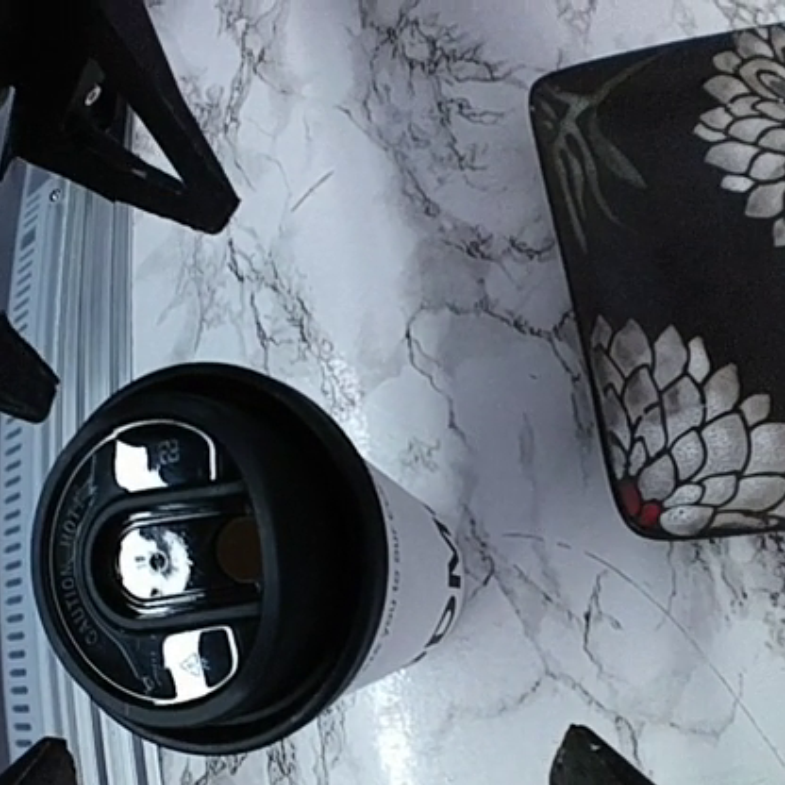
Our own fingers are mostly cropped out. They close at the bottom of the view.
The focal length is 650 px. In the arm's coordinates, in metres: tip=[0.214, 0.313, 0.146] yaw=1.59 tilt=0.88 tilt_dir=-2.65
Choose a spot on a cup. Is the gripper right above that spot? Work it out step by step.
Cup: pixel (238, 574)
Spot straight below the gripper: (503, 699)
Offset right in the picture ≈ -0.022 m
Offset up in the picture ≈ 0.035 m
Picture right, in the arm's axes = (cos(yaw), sin(yaw)) = (cos(1.59), sin(1.59)) = (-0.019, 1.000)
Picture up, in the arm's axes = (-sin(yaw), cos(yaw)) = (-1.000, -0.019)
Move = offset right × picture right + offset up × picture up = -0.022 × (-0.019, 1.000) + 0.035 × (-1.000, -0.019) = (-0.035, -0.023) m
Target = tip + move = (0.214, 0.313) + (-0.035, -0.023) = (0.179, 0.290) m
Distance to move = √((-0.035)² + (-0.023)²) = 0.042 m
Lined up (within 0.02 m)? 0.042 ≥ 0.02, so no
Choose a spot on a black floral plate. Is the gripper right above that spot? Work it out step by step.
Black floral plate: pixel (736, 178)
Spot straight below the gripper: (503, 699)
Offset right in the picture ≈ 0.117 m
Offset up in the picture ≈ 0.175 m
Picture right, in the arm's axes = (cos(yaw), sin(yaw)) = (cos(1.59), sin(1.59)) = (-0.019, 1.000)
Picture up, in the arm's axes = (-sin(yaw), cos(yaw)) = (-1.000, -0.019)
Move = offset right × picture right + offset up × picture up = 0.117 × (-0.019, 1.000) + 0.175 × (-1.000, -0.019) = (-0.177, 0.114) m
Target = tip + move = (0.214, 0.313) + (-0.177, 0.114) = (0.037, 0.427) m
Distance to move = √((-0.177)² + 0.114²) = 0.211 m
Lined up (within 0.02 m)? 0.211 ≥ 0.02, so no
